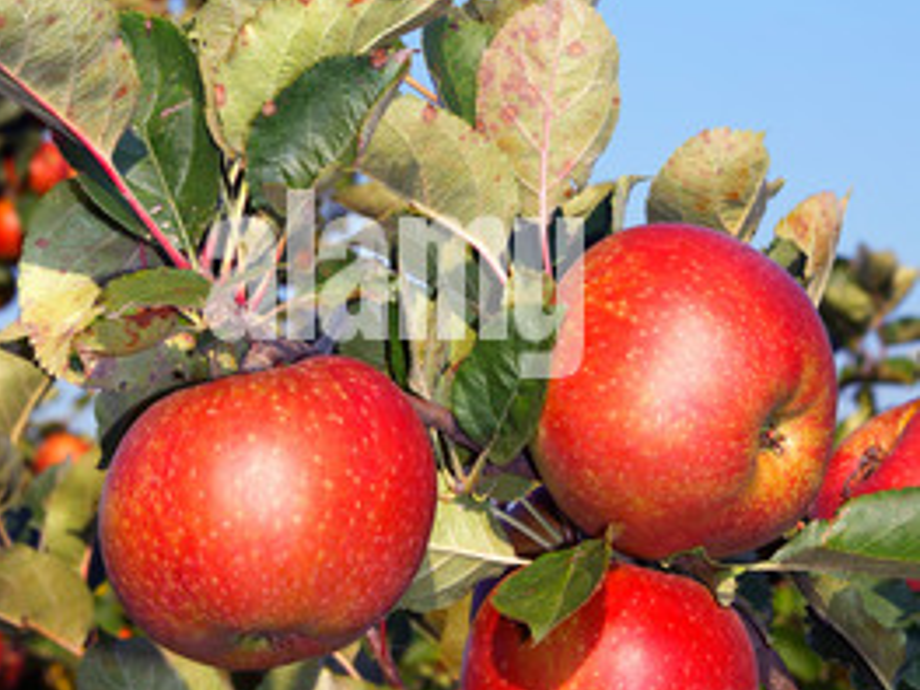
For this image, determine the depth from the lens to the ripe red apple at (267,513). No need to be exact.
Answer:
It's roughly 518mm from the lens.
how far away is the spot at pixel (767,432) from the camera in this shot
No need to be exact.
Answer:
The camera is 558mm from the spot at pixel (767,432).
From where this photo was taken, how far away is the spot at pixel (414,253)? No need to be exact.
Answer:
It's about 556mm away.
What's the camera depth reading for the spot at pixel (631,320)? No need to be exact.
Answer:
The spot at pixel (631,320) sits about 544mm away.
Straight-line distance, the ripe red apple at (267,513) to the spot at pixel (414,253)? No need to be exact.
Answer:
Just about 77mm.
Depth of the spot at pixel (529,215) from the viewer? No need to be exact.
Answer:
Estimated at 568mm.
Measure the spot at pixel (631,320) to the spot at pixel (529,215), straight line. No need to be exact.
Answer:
Close to 41mm.
